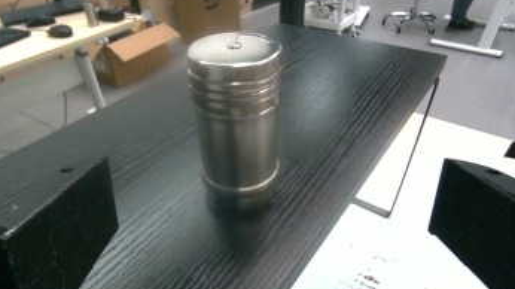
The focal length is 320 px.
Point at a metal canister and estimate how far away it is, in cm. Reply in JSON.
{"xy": [234, 58], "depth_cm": 12.6}
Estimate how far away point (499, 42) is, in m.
2.552
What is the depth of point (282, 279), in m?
0.138
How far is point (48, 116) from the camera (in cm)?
199.3
